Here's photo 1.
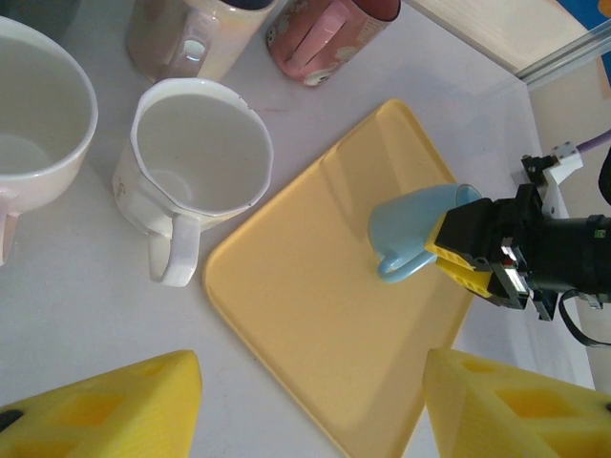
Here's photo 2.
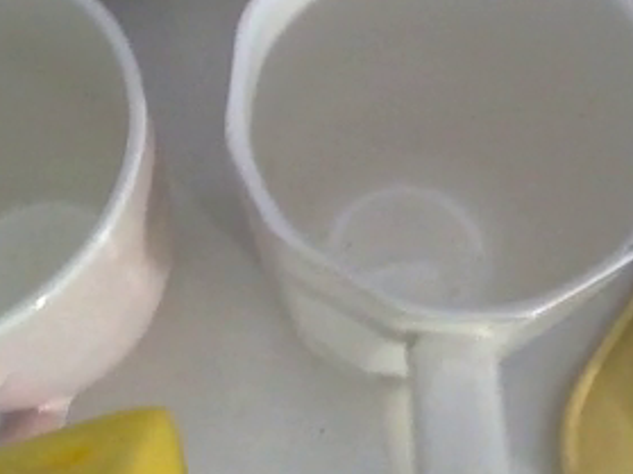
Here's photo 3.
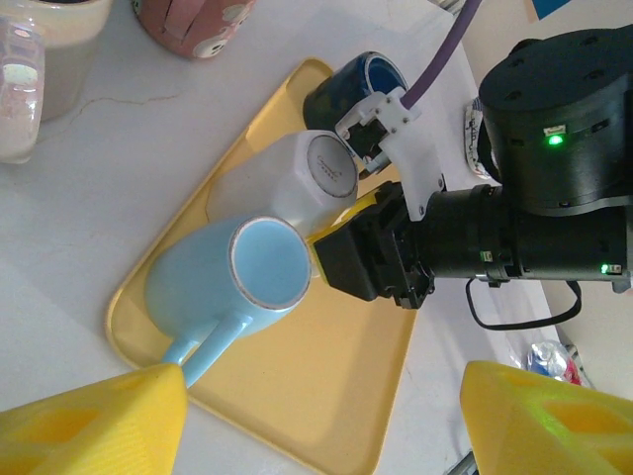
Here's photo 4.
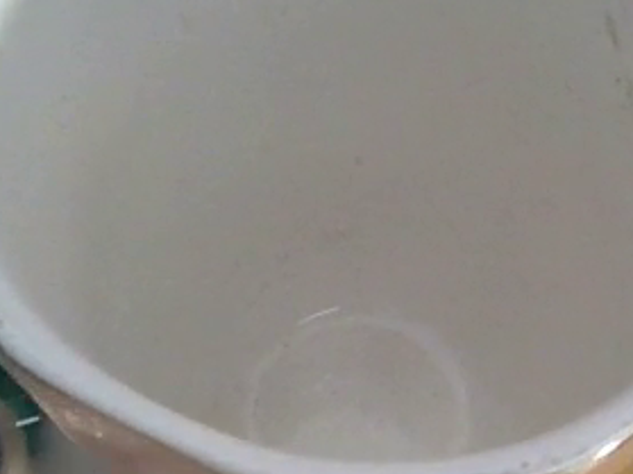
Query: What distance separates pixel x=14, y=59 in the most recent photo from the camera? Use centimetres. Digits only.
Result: 9.3
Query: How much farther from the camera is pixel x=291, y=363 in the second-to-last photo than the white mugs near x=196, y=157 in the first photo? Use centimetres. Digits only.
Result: 5.5
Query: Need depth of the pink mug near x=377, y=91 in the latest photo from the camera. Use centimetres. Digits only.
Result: 13.8
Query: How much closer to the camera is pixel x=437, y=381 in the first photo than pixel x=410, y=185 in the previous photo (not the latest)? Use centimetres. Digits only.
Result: 14.5
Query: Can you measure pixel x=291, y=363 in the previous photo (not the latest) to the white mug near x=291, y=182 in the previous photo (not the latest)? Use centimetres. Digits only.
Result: 16.5
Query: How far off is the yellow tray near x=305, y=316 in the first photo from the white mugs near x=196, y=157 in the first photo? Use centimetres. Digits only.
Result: 17.2
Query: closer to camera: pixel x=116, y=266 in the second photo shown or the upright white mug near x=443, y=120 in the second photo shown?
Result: pixel x=116, y=266 in the second photo shown
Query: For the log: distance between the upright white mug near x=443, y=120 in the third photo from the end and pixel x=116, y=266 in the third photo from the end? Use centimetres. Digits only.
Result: 9.6
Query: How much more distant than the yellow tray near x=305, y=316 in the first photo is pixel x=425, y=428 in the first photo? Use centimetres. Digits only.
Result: 5.4
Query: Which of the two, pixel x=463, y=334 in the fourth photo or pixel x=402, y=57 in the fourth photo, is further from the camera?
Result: pixel x=463, y=334 in the fourth photo
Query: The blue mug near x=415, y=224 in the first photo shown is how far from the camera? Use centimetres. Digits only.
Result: 36.5
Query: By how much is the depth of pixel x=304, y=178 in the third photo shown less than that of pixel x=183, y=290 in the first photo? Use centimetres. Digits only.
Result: 3.9
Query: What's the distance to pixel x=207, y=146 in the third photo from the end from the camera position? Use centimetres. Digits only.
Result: 27.4
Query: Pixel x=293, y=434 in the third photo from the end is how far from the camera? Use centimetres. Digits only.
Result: 24.6
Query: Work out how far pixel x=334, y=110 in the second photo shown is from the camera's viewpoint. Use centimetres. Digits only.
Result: 21.9
